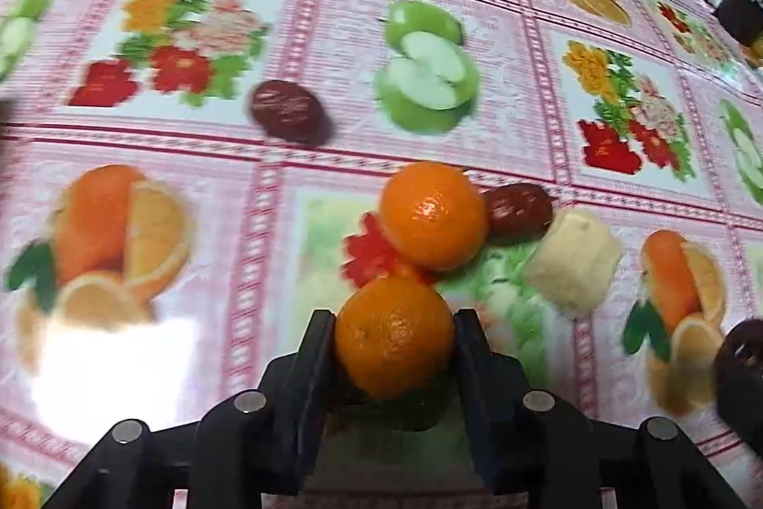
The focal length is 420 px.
To be horizontally centred in the photo, the pale fruit chunk at (571, 269) would need to move left.
The pale fruit chunk at (571, 269), when compared with the orange at (393, 331) in the photo, sits on the right.
